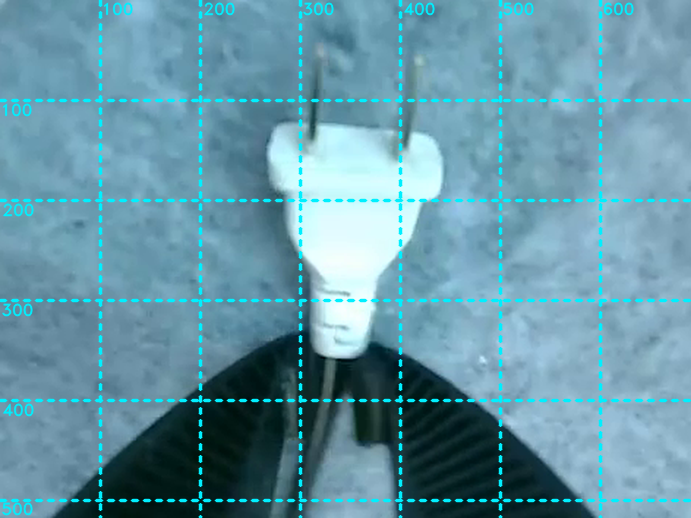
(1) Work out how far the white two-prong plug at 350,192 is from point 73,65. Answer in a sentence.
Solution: It's about 45 millimetres.
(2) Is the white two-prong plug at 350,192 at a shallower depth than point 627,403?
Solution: Yes
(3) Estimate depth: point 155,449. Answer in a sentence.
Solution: The depth is 96 millimetres.
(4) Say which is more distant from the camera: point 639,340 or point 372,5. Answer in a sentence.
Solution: Point 639,340 is further away.
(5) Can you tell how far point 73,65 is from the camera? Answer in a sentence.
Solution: I'd say 98 millimetres.
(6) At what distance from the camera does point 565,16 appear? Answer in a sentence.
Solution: Point 565,16 sits about 91 millimetres away.
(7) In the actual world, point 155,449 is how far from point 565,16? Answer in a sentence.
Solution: My estimate is 84 millimetres.
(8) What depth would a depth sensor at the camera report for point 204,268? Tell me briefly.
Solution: 115 millimetres from the camera.
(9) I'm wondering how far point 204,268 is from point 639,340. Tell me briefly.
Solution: Roughly 78 millimetres.
